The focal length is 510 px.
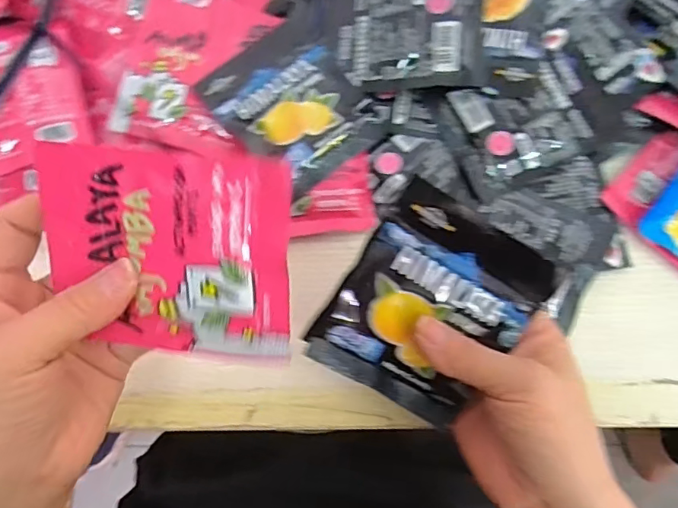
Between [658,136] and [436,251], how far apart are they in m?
0.220

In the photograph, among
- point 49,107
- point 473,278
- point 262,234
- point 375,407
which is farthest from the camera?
point 49,107

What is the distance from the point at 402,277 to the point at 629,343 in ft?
0.561

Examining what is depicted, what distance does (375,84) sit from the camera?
0.348 metres

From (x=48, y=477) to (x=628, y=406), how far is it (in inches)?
12.15

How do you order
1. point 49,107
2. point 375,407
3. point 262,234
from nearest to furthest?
point 262,234 < point 375,407 < point 49,107

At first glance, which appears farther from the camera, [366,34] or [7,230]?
[366,34]

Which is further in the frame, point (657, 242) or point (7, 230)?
point (657, 242)

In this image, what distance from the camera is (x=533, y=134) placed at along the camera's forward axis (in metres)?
0.341

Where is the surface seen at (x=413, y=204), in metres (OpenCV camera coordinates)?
(0.035, -0.023, 0.241)

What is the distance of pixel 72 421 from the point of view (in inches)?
8.51

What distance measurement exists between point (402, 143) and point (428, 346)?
16.1 cm

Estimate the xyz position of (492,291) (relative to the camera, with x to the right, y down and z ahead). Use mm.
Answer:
(76, 19, 255)

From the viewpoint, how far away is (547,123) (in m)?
0.342

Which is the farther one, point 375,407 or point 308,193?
point 308,193

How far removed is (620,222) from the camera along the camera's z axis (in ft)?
1.102

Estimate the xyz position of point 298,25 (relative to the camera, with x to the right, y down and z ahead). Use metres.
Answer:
(-0.028, -0.160, 0.364)

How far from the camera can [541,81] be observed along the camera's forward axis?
348 millimetres

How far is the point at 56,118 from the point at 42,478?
0.750 ft

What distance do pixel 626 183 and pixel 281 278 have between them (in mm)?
262

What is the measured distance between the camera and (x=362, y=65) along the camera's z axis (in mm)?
351

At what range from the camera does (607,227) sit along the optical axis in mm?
333

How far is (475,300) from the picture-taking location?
255 millimetres
